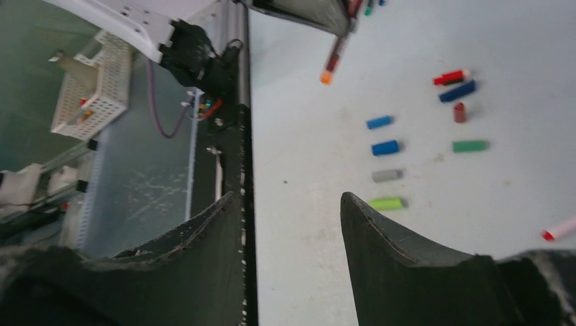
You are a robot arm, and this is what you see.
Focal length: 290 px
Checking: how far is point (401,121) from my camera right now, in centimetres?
Close to 38.2 cm.

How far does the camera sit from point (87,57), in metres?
0.906 m, roughly.

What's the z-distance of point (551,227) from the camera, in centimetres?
Roughly 27.0 cm.

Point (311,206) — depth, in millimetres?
About 406 mm.

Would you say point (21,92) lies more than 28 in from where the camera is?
Yes.

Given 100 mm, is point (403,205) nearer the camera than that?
No.

